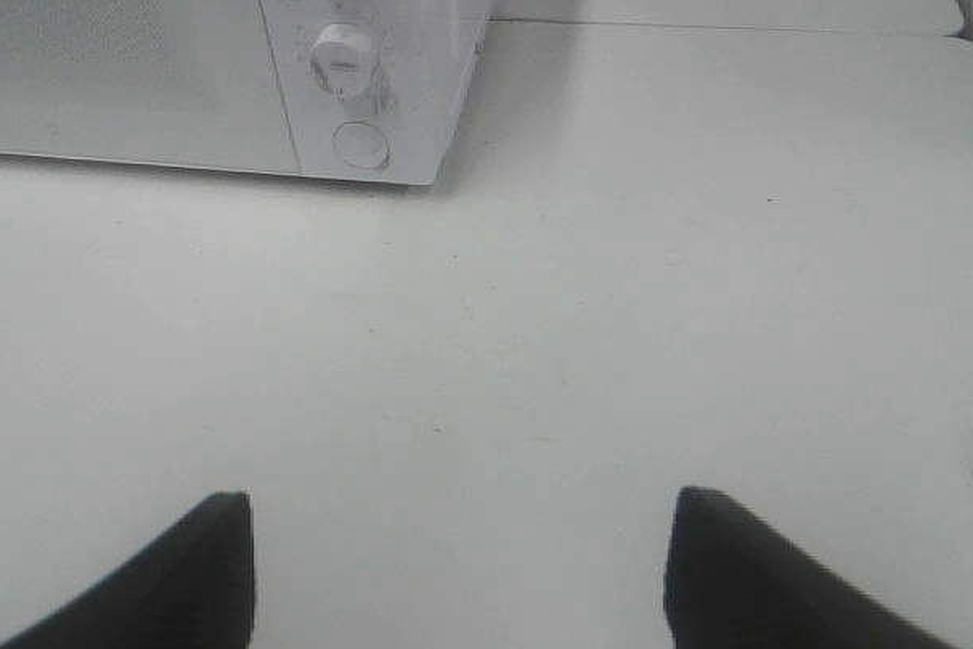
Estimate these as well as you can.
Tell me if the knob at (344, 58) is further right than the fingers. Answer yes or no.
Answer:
no
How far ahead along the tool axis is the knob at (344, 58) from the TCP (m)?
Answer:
0.378
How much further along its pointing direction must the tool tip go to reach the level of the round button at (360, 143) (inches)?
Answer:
16.7
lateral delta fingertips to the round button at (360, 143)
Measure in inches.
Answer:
2.1 left
